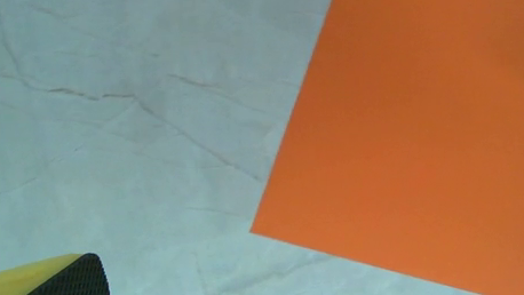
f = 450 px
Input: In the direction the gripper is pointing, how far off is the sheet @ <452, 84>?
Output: approximately 0.143 m
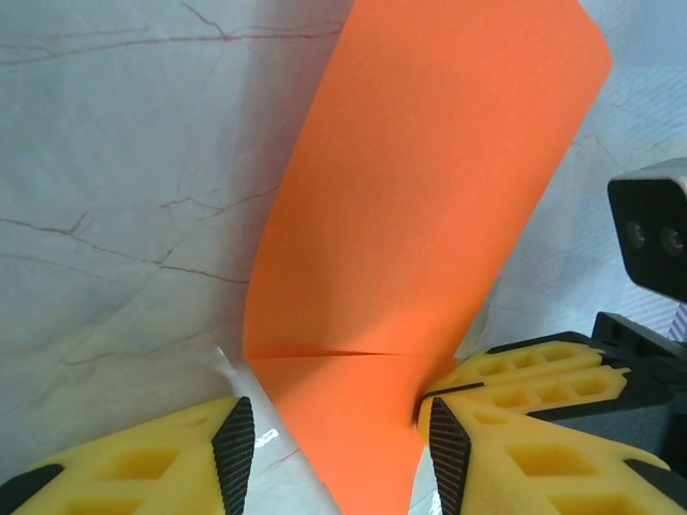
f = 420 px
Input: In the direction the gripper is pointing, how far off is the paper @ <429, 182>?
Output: approximately 0.039 m
